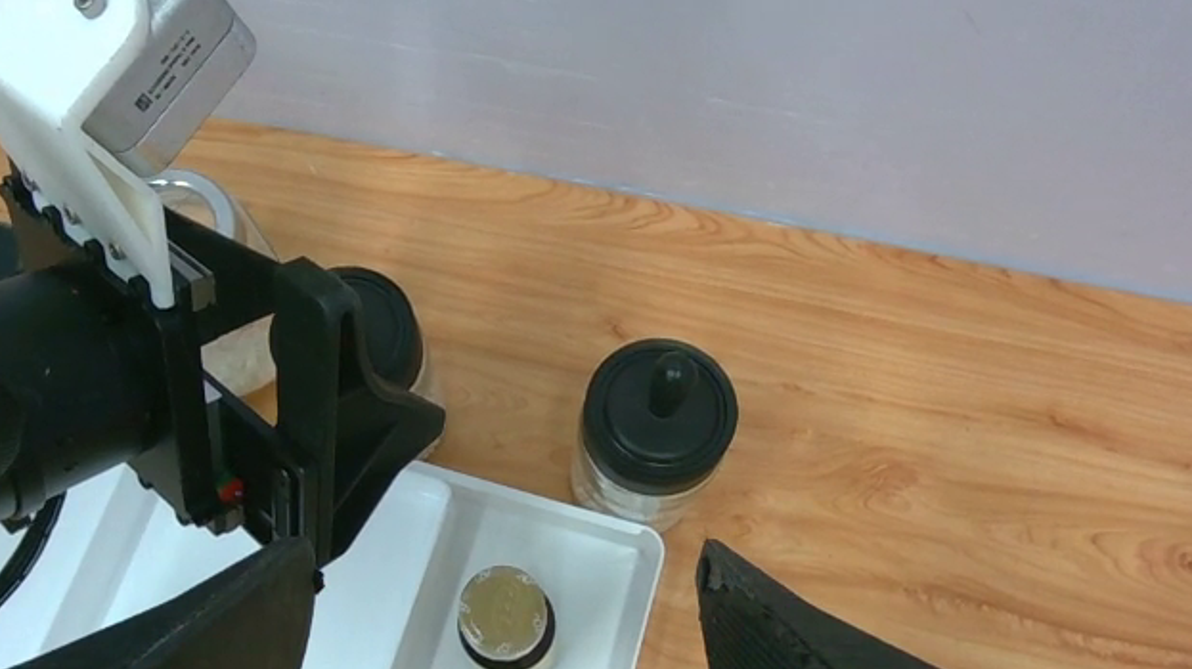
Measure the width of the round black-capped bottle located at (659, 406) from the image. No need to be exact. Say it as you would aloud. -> fifty-nine millimetres
